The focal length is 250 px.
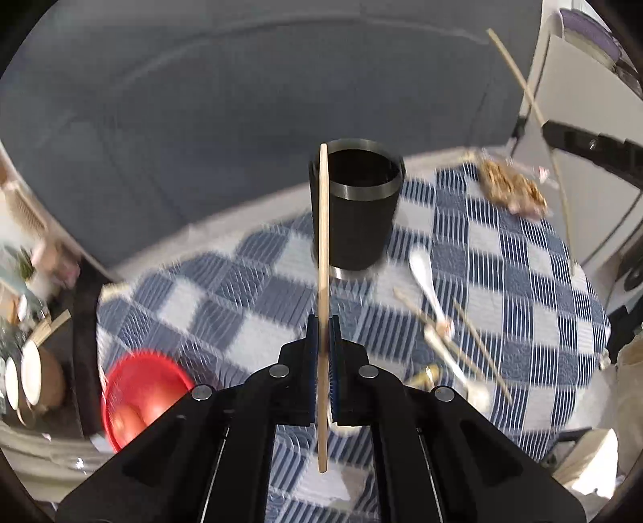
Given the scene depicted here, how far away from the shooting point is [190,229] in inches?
16.29

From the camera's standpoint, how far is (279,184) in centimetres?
42.6

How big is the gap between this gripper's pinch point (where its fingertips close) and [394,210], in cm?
18.2

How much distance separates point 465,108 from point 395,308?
483 mm

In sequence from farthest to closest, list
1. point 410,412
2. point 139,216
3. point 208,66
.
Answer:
1. point 139,216
2. point 208,66
3. point 410,412

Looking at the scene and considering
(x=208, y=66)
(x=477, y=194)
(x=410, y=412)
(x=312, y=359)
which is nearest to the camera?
(x=410, y=412)

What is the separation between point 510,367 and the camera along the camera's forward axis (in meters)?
0.257

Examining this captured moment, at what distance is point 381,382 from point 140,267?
1.659 ft

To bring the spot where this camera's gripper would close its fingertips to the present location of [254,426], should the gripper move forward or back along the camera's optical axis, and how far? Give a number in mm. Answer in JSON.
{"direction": "back", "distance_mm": 79}

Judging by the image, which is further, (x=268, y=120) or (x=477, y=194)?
(x=477, y=194)

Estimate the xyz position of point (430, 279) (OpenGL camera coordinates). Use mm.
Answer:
(159, -24, -331)

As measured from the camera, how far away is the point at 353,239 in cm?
27.9

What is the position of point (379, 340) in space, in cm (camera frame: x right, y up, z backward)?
(7.7, -10.1, -30.0)

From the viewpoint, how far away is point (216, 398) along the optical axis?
0.207 ft

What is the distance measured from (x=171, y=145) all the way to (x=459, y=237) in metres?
0.485

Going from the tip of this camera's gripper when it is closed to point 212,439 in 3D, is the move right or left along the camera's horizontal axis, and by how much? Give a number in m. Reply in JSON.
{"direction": "left", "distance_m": 0.030}

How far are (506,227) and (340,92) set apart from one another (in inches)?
15.91

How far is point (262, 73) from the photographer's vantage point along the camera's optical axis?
25.1cm

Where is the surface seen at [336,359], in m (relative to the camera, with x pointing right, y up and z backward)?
(0.006, -0.036, -0.085)

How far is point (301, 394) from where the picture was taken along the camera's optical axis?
69 mm

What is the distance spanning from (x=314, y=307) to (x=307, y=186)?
0.241m

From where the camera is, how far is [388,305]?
32.6 centimetres

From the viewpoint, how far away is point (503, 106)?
1.405ft

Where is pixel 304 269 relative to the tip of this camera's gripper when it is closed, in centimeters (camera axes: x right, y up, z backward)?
(-2.3, 2.4, -23.2)

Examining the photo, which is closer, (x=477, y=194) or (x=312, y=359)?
(x=312, y=359)

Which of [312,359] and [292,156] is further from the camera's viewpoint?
[292,156]

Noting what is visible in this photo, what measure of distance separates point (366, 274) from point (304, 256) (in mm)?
98
